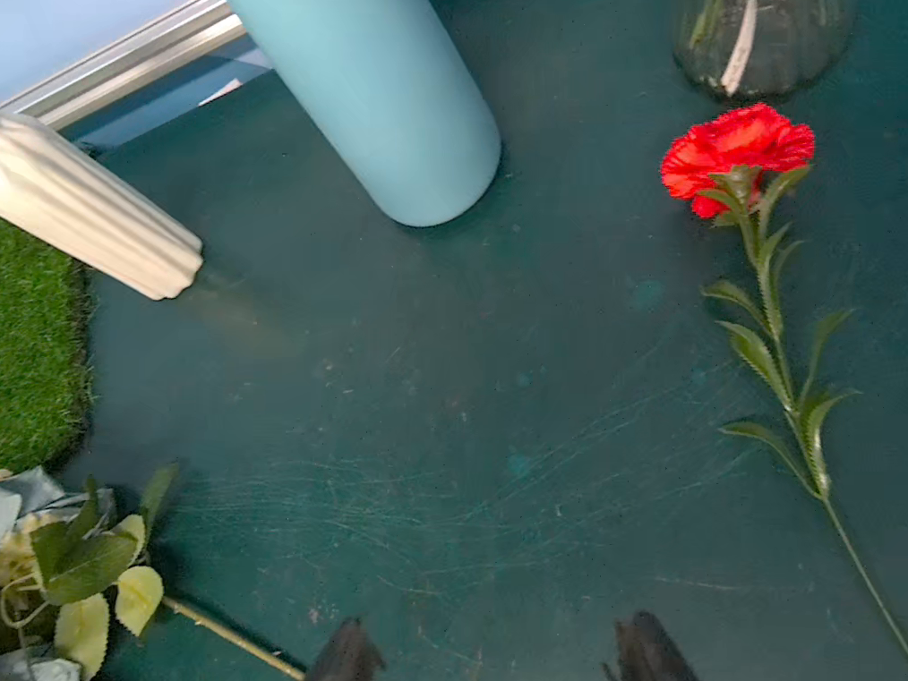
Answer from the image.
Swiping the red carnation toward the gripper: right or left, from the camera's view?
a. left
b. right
a

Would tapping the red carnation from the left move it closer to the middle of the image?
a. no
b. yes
a

